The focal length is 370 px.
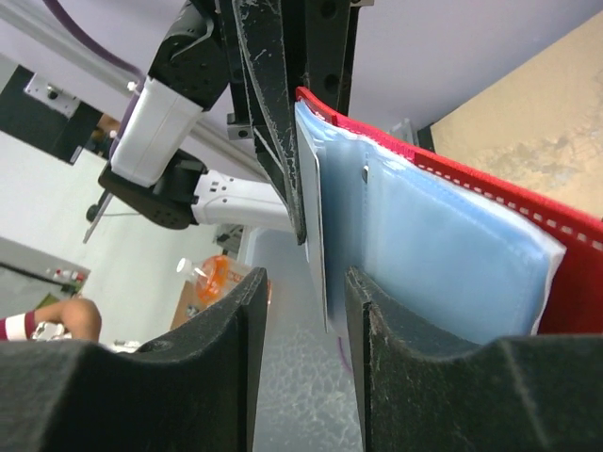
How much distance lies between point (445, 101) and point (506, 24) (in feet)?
0.490

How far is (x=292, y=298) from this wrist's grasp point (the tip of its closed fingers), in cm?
62.2

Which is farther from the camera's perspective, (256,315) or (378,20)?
(378,20)

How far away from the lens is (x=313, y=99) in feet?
0.516

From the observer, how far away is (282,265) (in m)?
0.851

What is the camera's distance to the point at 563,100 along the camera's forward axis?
0.486m

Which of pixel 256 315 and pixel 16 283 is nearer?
pixel 256 315

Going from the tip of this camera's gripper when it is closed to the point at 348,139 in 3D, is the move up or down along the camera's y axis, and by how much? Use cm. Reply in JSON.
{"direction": "up", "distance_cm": 4.7}

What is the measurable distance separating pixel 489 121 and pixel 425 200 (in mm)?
558

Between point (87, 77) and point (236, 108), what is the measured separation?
87.0 centimetres

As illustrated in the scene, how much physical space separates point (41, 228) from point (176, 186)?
2.483m

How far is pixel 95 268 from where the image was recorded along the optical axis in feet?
8.295

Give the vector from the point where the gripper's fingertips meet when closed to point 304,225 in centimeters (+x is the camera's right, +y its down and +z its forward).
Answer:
(0.0, -1.9, 4.4)

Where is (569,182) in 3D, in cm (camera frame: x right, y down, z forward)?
(30.9, -5.8, 43.2)

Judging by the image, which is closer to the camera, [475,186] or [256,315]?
[475,186]

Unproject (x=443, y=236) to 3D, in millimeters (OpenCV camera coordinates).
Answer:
(36, 2, 97)

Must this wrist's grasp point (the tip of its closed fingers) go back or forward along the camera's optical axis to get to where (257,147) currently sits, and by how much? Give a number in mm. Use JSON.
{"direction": "forward", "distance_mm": 84}

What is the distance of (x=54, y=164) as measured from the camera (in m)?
2.573

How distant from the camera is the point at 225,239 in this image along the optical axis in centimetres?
136.5

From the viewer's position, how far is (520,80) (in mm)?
558

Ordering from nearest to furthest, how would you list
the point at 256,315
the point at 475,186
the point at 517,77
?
the point at 475,186 < the point at 256,315 < the point at 517,77

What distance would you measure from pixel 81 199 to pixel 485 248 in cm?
302.8

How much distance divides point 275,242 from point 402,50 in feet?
1.690

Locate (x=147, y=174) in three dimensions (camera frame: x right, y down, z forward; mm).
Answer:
(-189, -66, 434)

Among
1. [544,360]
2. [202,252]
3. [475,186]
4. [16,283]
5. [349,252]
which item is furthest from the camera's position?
[202,252]

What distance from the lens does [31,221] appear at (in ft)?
7.791

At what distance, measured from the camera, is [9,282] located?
2.389m
